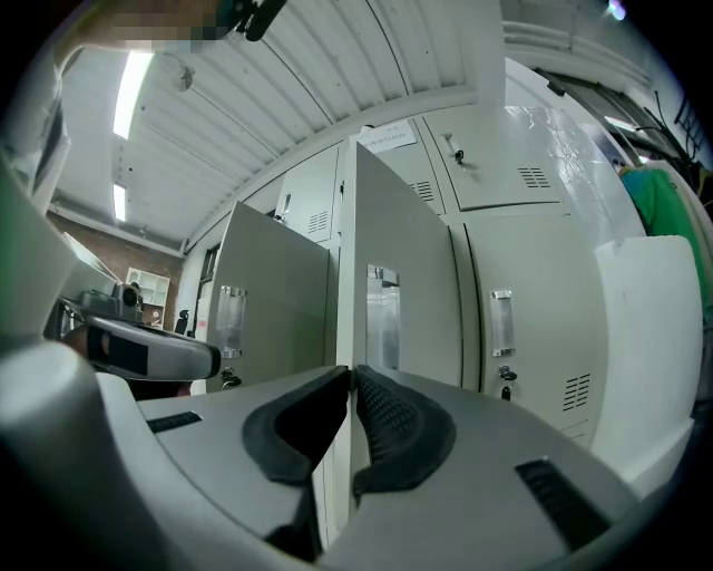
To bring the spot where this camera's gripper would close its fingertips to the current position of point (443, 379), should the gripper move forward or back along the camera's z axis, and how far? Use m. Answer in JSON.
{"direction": "forward", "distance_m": 0.084}

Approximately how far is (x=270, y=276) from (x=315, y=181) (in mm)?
439

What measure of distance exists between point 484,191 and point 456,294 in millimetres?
243

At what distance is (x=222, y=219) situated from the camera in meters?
2.230

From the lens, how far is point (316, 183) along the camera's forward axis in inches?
21.30

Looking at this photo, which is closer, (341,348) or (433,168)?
(341,348)

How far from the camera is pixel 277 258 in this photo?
0.303 meters

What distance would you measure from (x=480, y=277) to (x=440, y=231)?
114 millimetres

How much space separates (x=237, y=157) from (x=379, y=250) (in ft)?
7.798

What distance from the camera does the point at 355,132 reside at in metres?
1.189

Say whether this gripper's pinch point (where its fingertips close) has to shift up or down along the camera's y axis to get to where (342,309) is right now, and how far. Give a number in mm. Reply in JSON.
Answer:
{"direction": "up", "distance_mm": 32}

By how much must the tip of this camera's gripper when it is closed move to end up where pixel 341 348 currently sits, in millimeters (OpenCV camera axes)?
(-3, -3, 13)

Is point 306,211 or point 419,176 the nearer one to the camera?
point 419,176

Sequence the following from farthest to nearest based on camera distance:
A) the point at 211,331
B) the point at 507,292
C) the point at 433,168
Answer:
the point at 433,168 > the point at 507,292 > the point at 211,331

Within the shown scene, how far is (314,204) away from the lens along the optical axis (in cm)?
51.5

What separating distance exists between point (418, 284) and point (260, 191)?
2.311 m

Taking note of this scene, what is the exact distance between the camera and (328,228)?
46.1 cm

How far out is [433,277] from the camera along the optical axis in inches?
7.94

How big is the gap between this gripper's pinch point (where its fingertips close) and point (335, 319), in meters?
0.286

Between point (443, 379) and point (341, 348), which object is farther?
point (443, 379)

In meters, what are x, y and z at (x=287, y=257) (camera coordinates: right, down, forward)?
(-0.135, -0.048, 0.324)

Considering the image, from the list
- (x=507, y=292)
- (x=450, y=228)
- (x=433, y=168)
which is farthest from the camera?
(x=433, y=168)

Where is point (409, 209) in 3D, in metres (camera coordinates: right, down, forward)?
(0.063, -0.083, 0.181)

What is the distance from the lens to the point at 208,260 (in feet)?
9.838

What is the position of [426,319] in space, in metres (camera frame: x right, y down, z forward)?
(0.078, 0.042, 0.173)

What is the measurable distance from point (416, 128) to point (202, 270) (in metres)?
4.411

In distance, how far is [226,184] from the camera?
1819 millimetres
